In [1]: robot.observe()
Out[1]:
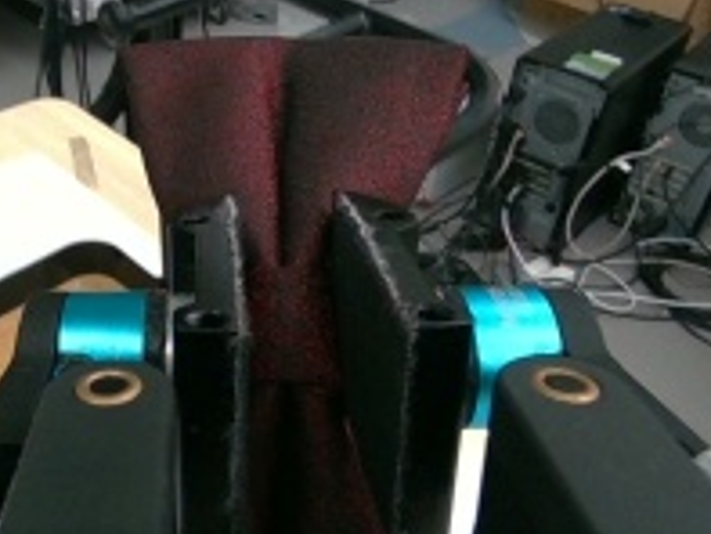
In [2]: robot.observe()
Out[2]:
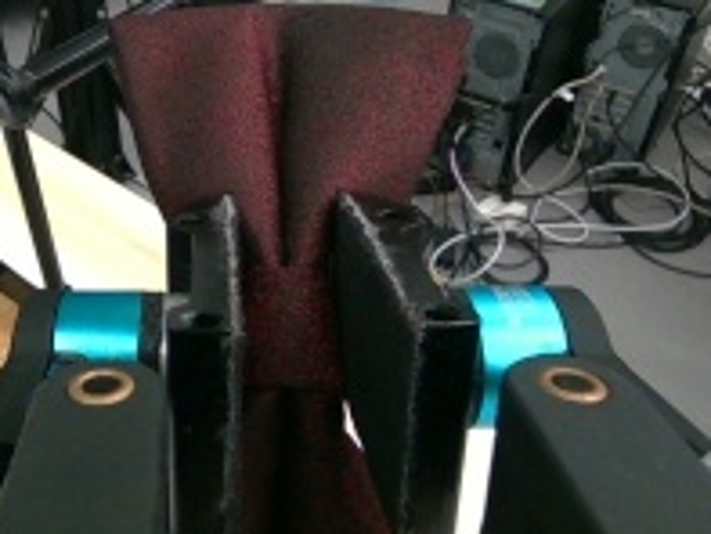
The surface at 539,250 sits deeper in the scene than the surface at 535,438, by 139.5 cm.
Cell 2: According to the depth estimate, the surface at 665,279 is 145.7 cm from the camera.
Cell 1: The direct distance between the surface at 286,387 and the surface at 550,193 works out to 149.0 cm.
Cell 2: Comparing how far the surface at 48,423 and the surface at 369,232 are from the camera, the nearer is the surface at 48,423.
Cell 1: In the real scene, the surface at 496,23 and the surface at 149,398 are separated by 274.3 cm, point to point.
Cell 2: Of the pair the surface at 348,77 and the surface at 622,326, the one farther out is the surface at 622,326.
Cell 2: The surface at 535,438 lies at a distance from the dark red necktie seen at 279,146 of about 6.2 cm.
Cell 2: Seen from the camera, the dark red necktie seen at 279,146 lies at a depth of 11.4 cm.
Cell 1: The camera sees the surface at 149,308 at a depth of 8.3 cm.
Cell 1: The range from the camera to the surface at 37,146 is 52.1 cm.
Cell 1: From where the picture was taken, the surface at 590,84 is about 141.6 cm away.
